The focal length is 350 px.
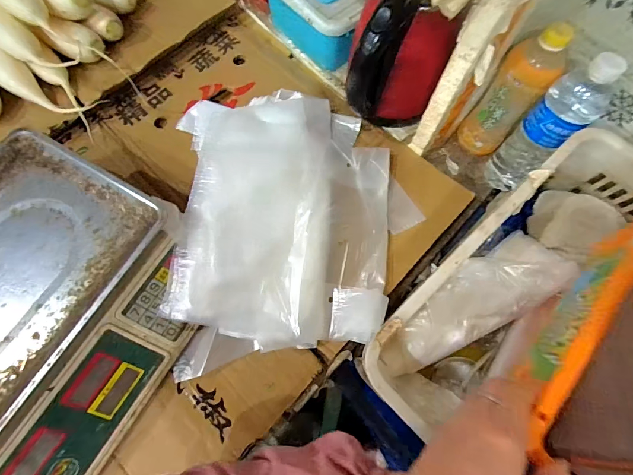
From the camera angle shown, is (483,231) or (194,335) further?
(194,335)

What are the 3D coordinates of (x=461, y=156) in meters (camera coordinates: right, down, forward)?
(0.238, -0.134, 0.579)

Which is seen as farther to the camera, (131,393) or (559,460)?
(131,393)

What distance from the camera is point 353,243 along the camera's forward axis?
18.81 inches

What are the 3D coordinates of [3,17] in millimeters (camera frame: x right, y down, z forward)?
(-473, -332, 505)

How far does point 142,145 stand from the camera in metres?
0.55

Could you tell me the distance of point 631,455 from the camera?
0.22 meters

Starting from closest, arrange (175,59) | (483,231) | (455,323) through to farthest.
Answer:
(483,231) → (455,323) → (175,59)

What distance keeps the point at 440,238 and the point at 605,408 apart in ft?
0.92

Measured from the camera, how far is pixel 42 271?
37.2 centimetres

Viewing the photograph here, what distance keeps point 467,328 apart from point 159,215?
1.261 ft

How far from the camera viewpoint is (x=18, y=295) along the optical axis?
360 mm

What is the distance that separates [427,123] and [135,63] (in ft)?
1.59

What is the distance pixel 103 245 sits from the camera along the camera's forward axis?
1.260ft

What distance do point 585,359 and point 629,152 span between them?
283 millimetres

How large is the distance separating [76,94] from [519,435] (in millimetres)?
709

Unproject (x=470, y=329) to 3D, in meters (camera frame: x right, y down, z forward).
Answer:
(0.186, 0.111, 0.434)

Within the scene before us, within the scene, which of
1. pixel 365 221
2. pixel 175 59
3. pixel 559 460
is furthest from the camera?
pixel 175 59

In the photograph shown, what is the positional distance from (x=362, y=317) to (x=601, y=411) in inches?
9.36

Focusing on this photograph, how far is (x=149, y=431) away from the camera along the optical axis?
0.41m

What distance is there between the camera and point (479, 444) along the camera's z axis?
228 mm

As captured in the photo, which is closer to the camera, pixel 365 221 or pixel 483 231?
pixel 483 231

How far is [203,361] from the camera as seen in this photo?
43.5cm
